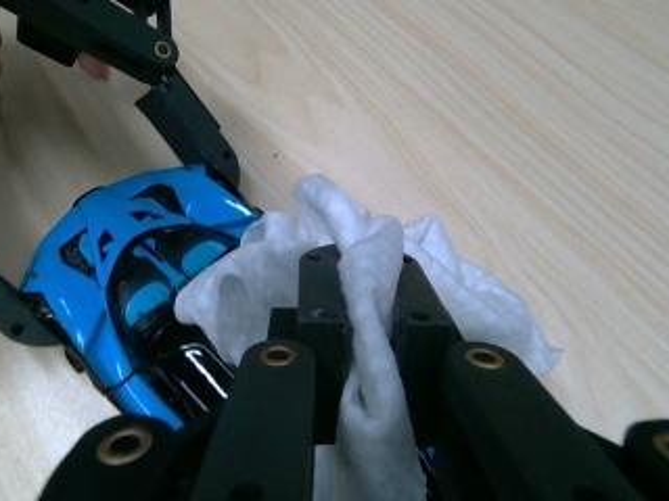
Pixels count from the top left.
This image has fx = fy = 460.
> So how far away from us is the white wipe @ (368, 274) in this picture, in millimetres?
Estimated at 85 millimetres.
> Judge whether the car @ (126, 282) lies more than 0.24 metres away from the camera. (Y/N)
N
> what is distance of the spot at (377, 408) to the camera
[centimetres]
The depth is 7.1 centimetres.
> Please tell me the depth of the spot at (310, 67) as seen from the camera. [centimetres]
That's 20.4 centimetres.
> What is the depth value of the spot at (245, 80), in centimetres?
19.6 centimetres, roughly.
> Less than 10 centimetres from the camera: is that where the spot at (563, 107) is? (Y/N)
N
